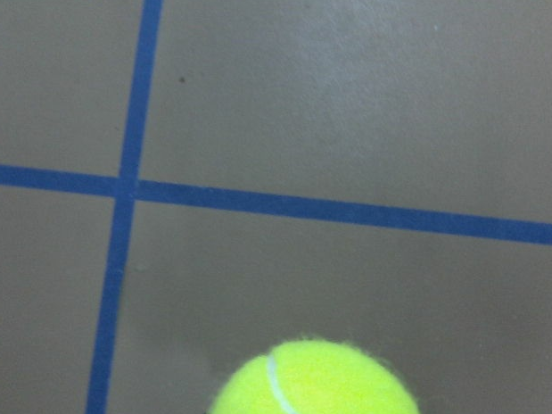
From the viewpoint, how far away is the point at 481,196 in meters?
0.225

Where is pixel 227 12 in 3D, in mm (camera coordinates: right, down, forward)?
(-28, -114, 242)

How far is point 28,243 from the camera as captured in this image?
0.231 metres

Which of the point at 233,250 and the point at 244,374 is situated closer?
the point at 244,374

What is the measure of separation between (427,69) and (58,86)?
214mm

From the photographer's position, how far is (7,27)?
0.806ft

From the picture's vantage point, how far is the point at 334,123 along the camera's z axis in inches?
9.17

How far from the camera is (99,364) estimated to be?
22.2 cm

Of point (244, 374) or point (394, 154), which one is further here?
point (394, 154)

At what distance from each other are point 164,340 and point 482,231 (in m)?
0.182

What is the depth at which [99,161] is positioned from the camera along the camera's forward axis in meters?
0.234

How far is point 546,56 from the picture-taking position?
233 mm

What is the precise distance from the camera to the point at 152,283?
22.6cm

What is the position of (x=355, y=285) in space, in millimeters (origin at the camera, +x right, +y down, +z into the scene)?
(43, 42, 222)

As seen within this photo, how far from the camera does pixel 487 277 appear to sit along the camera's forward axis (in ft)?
0.723

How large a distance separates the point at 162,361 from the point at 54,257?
84 mm

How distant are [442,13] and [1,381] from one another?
0.323 meters

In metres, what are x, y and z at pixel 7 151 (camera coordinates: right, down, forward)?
(-0.156, -0.032, 0.237)

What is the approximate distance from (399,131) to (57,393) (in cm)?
23.7

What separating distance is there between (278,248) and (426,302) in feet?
0.276

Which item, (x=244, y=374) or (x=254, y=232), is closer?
(x=244, y=374)
